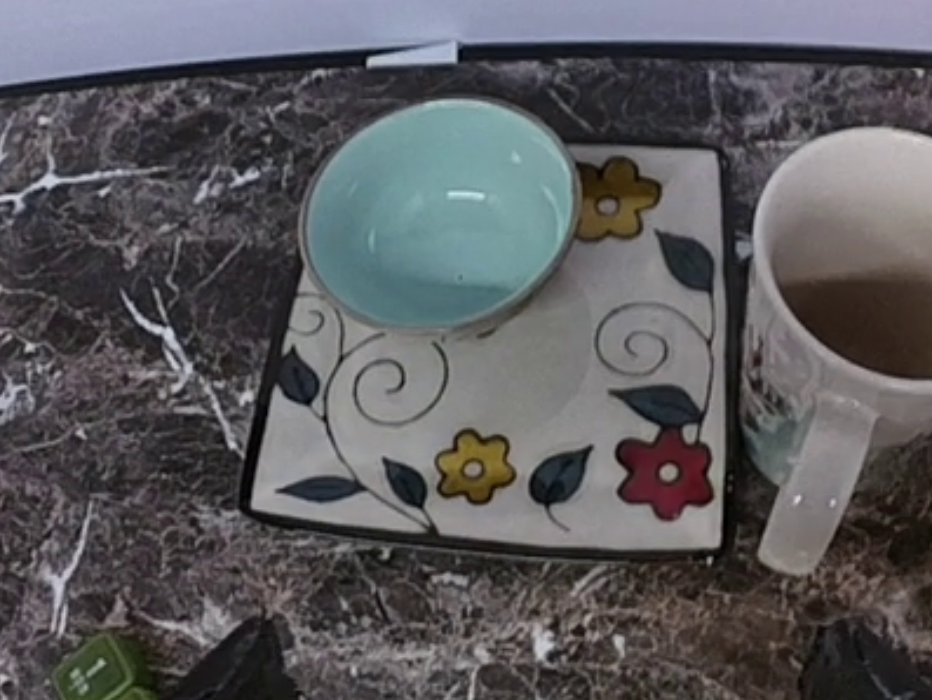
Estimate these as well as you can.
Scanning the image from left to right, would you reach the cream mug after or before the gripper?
After
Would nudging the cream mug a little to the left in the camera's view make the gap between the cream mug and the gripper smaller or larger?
Smaller
